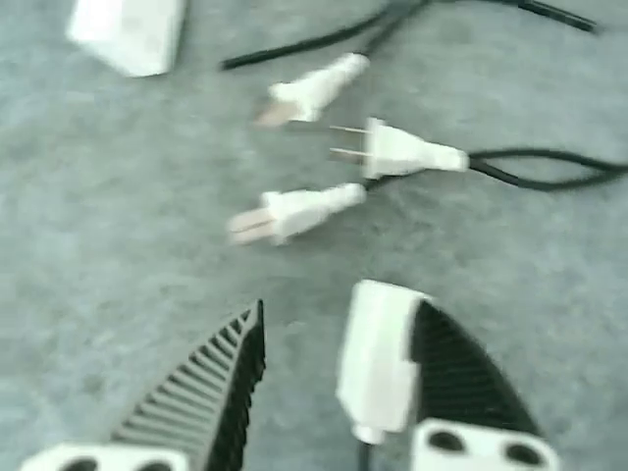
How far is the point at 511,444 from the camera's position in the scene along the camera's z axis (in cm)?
7.4

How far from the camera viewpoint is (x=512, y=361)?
16.2cm

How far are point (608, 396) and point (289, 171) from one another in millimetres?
146

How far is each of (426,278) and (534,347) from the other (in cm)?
4.8

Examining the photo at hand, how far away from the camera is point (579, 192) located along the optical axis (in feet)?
0.513

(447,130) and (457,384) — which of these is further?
(447,130)

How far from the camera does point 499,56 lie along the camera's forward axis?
0.486 ft

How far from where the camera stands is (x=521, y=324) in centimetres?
16.1

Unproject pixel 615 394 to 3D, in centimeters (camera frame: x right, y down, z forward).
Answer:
(11.7, 6.1, 16.7)

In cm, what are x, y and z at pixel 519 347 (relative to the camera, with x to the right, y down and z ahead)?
(7.7, 4.2, 16.1)

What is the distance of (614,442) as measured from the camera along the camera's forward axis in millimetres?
169

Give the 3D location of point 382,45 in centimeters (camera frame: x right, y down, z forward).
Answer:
(2.6, -6.2, 14.8)

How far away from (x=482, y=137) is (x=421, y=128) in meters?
0.021

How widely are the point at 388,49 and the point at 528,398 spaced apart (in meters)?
0.133

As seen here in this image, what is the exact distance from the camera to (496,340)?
0.160m

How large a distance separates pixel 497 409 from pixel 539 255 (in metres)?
0.093

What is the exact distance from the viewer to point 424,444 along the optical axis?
7.4 centimetres

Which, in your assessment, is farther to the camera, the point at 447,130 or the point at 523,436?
the point at 447,130

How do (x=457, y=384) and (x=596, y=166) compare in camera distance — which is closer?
(x=457, y=384)

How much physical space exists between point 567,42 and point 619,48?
0.019 metres

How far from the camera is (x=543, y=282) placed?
0.160 meters
